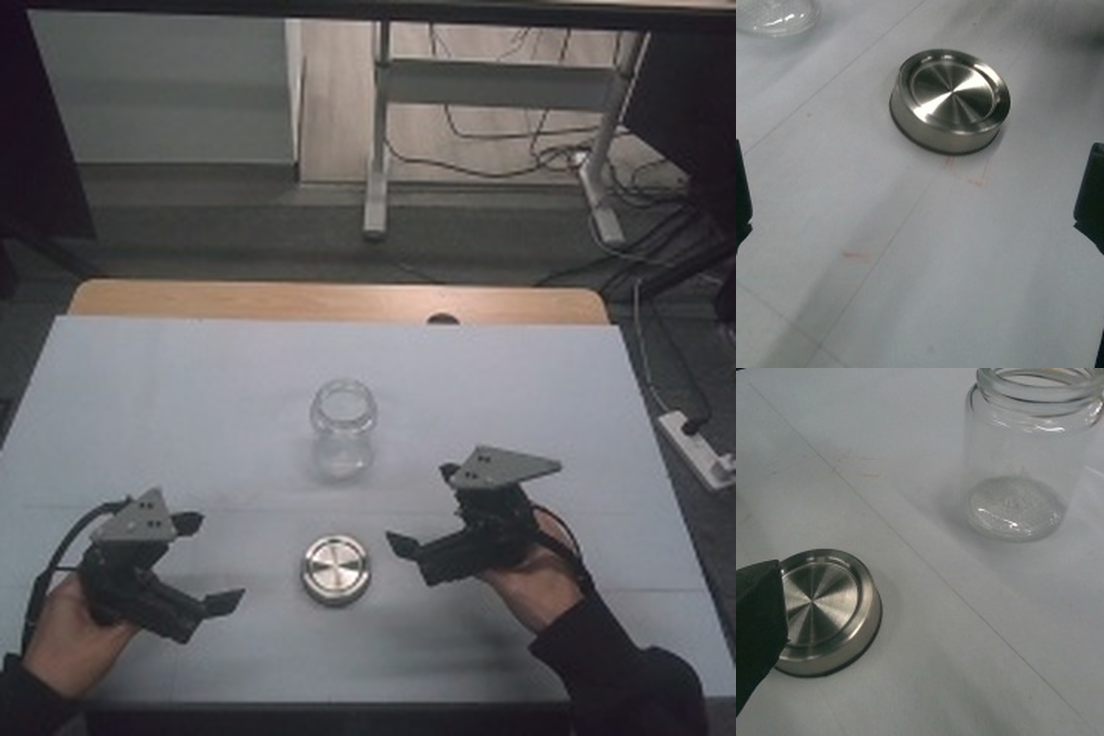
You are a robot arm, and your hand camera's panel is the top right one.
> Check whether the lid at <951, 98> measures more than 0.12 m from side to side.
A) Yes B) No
B
